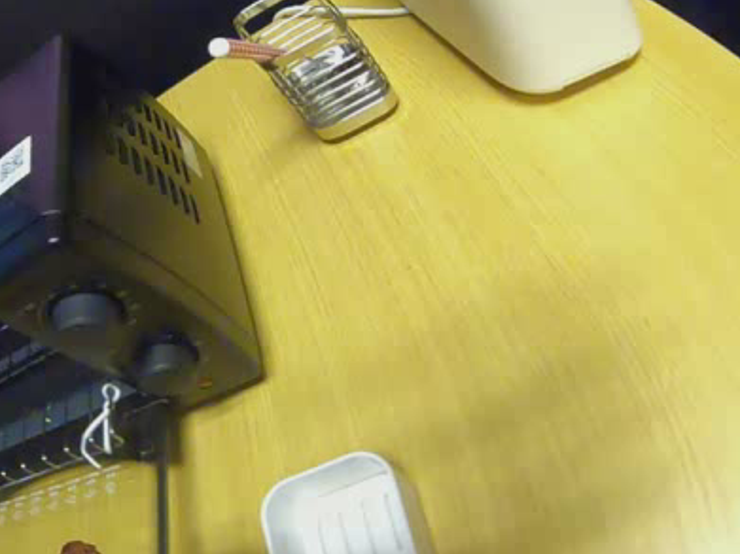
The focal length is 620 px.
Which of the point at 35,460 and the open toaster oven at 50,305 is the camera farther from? point at 35,460
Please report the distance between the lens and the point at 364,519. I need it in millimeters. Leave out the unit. 295
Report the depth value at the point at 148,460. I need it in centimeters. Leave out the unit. 36.4
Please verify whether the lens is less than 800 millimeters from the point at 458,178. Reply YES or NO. YES
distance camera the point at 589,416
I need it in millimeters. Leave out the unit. 307
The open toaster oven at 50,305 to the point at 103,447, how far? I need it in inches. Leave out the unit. 5.8
